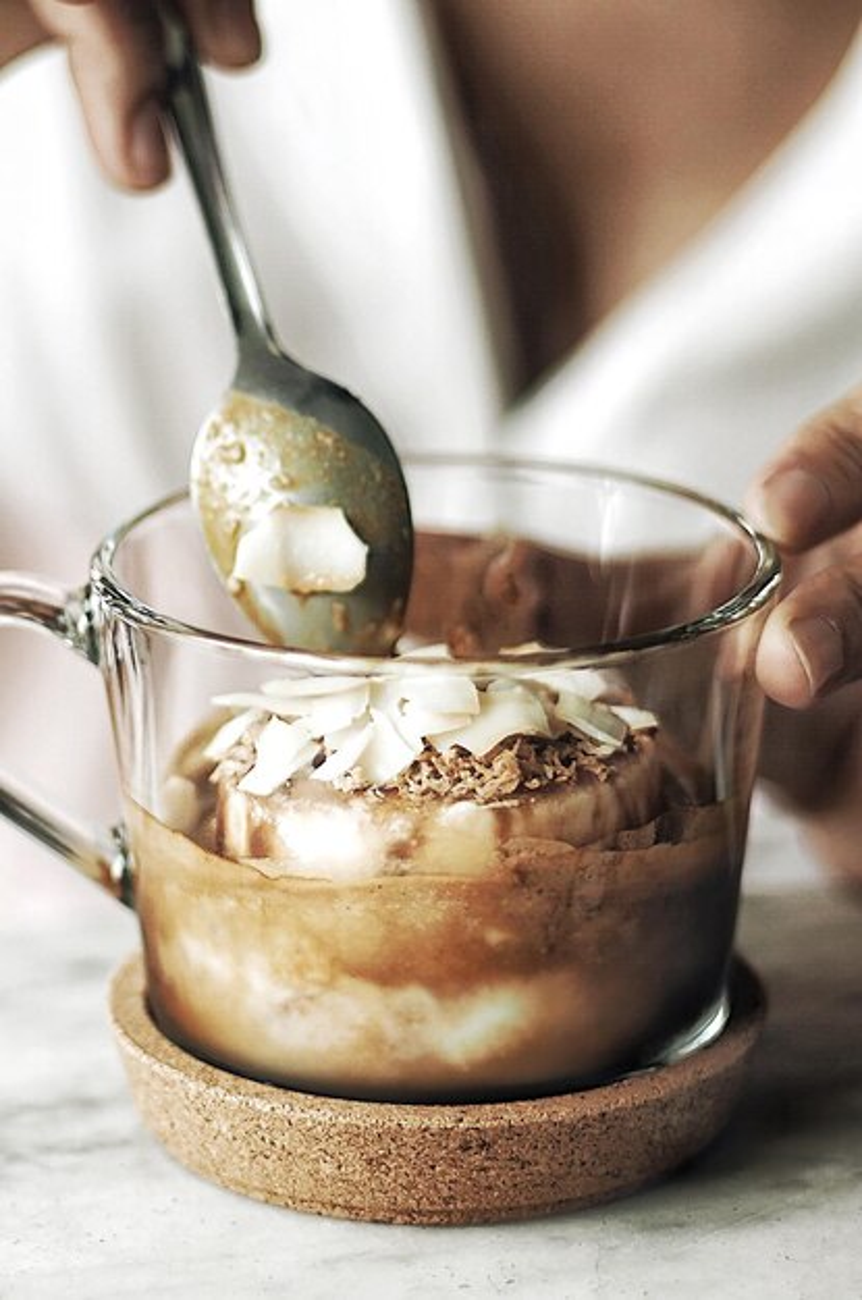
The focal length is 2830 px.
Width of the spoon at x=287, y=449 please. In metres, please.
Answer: 0.028 m
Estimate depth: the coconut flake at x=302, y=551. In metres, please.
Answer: 0.410 m
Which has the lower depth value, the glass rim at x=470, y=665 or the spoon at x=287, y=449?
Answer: the glass rim
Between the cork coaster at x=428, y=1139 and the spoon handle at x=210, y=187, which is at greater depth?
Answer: the spoon handle
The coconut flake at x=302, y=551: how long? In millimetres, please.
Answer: 19 mm
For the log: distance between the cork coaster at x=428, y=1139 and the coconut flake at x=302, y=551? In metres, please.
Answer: 0.088 m
